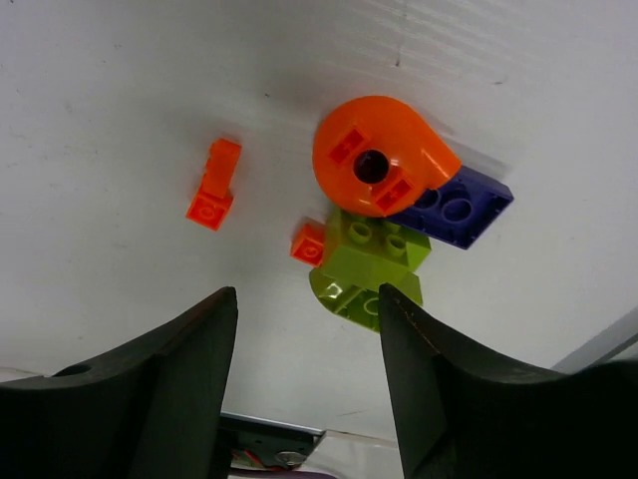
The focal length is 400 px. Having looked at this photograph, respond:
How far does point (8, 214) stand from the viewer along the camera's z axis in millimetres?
197

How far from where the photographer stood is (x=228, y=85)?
144 millimetres

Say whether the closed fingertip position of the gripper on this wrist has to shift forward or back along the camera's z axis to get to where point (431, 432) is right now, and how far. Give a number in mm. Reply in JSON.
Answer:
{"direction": "back", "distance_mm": 71}

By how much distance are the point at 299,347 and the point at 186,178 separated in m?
0.14

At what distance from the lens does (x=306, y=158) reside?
0.16 metres

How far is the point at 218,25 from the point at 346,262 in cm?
9.7

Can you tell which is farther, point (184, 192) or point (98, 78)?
point (184, 192)

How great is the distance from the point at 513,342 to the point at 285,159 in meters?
0.19

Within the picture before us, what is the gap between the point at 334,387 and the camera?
0.30 m

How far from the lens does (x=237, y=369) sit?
29.4 cm

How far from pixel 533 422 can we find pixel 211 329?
0.287 feet

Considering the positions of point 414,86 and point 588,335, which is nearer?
point 414,86

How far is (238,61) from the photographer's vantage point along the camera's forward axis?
0.453ft

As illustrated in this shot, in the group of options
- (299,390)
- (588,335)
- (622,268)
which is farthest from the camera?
(299,390)

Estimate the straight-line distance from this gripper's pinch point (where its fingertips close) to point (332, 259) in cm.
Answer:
1.9

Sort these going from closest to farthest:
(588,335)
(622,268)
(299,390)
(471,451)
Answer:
(471,451) → (622,268) → (588,335) → (299,390)

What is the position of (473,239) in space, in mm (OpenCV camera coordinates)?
(66, -1, 171)

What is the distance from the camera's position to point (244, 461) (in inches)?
15.44

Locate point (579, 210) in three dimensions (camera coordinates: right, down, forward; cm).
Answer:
(11.4, -1.4, 17.2)

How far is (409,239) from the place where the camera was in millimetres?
172

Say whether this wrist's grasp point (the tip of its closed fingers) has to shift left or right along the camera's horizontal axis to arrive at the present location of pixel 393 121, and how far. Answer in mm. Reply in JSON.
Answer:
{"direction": "right", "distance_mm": 31}

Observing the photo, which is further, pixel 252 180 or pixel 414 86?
pixel 252 180

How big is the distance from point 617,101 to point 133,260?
0.23 m

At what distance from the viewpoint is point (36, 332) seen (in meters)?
0.28

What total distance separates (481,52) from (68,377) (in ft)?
0.48

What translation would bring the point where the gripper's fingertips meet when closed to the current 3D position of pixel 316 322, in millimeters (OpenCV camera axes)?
(2, 31, 96)

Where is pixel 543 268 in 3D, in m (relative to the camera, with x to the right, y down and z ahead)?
(0.114, 0.013, 0.199)
